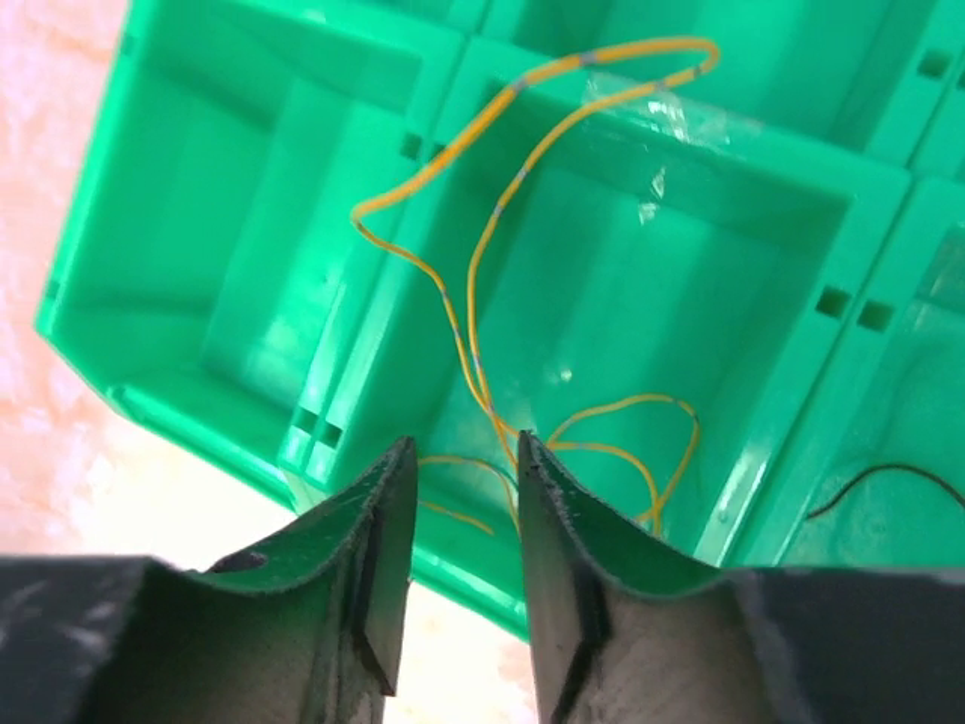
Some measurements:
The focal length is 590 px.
Query: tool tip to the green bins at <226, 302>, distance please
[A] 181 mm
[B] 378 mm
[C] 789 mm
[D] 86 mm
Result: [A]
